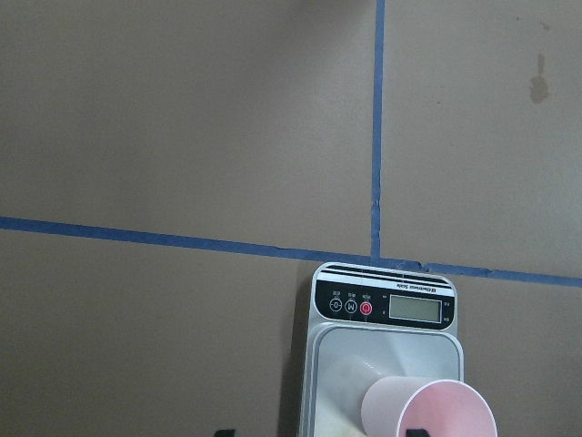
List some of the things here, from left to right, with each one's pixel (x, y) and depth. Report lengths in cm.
1. white electronic scale: [366, 325], 37.9 cm
2. pink cup: [392, 406], 29.8 cm

